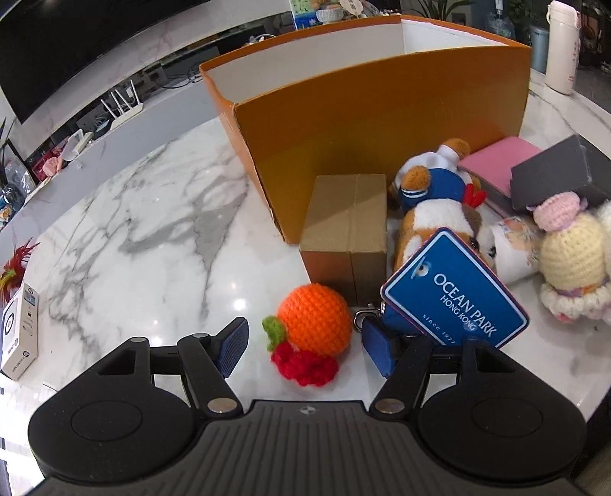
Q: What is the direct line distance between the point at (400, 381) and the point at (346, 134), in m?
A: 0.145 metres
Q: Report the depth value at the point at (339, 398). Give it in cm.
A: 14.7 centimetres
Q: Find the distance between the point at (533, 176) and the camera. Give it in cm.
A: 13.1 centimetres
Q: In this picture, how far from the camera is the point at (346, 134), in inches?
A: 6.5 inches
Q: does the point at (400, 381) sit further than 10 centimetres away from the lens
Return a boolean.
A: false
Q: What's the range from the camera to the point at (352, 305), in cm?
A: 17.0 centimetres
